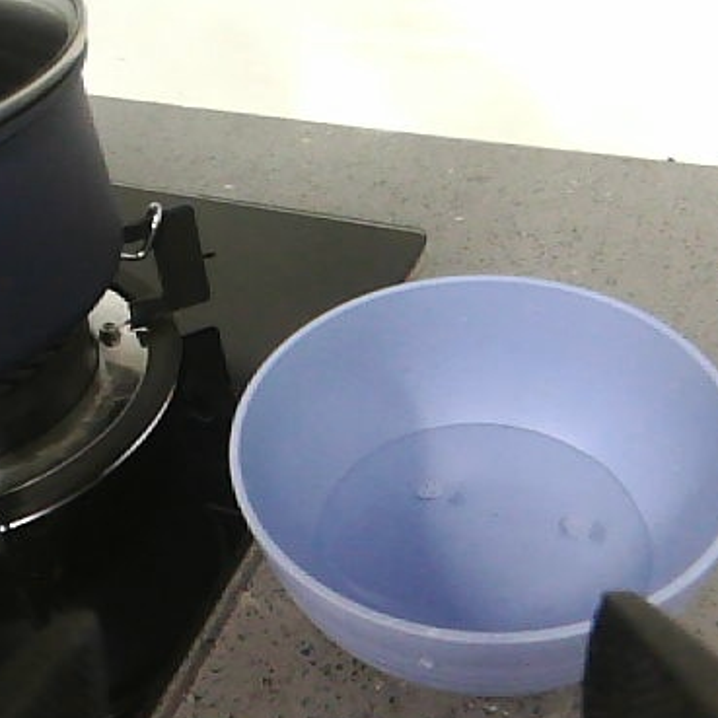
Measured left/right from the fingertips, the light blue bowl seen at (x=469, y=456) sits 0.045 metres right.
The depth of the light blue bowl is 0.341 metres.
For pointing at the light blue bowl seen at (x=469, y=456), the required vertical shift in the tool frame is down.
